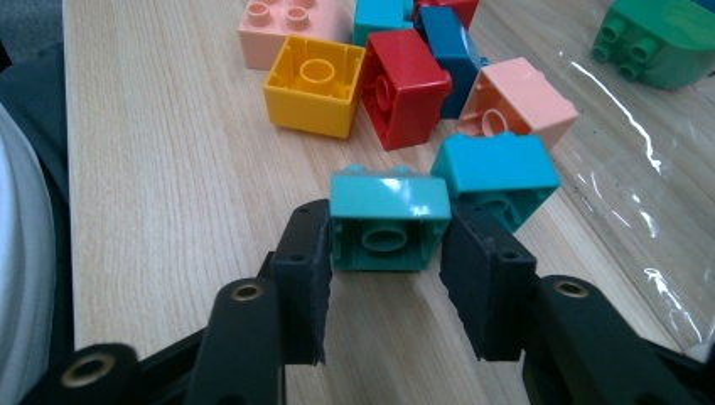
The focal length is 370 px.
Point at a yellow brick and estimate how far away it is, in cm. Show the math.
Pixel: (312, 83)
Opposite edges: (267, 77), (358, 94)
Apparent span = √((358 − 267)² + (94 − 77)²) = 93 px
Physical span ≈ 3.3 cm
Distance = focal length × physical span ÷ apparent span = 370 × 3.3 ÷ 93 = 13.1 cm
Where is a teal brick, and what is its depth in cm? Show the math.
Pixel: (388, 221)
Opposite edges: (333, 220), (449, 220)
Apparent span = 449 − 333 = 116 px
Physical span ≈ 2.7 cm
Distance = focal length × physical span ÷ apparent span = 370 × 2.7 ÷ 116 = 8.6 cm
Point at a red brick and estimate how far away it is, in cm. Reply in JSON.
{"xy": [405, 83], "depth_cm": 12.3}
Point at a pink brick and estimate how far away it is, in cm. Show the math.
Pixel: (518, 105)
Opposite edges: (470, 92), (575, 110)
Apparent span = √((575 − 470)² + (110 − 92)²) = 107 px
Physical span ≈ 3.6 cm
Distance = focal length × physical span ÷ apparent span = 370 × 3.6 ÷ 107 = 12.4 cm
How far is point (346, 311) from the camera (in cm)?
11.5
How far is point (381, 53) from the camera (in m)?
0.130
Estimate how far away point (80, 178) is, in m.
0.131
